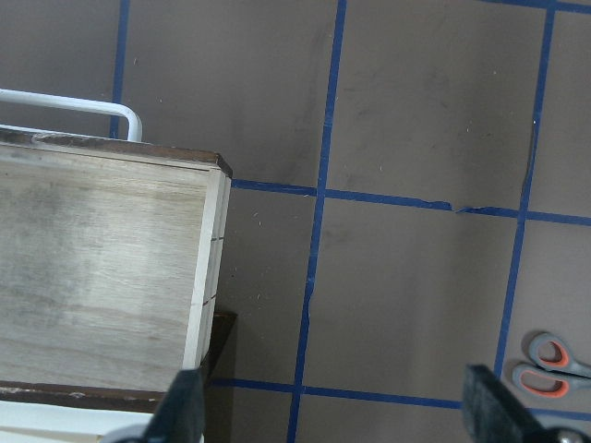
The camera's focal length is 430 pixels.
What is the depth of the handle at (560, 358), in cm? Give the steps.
Physical span ~ 3.3 cm
Endpoints: (551, 370), (569, 349)
Apparent span = sqrt((569 - 551)**2 + (370 - 349)**2) = 28 px
Depth = focal length * physical span / apparent span = 430 * 3.3 / 28 = 50.7 cm
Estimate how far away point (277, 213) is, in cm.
50.0
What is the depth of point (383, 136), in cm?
49.3
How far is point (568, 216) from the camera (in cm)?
50.3
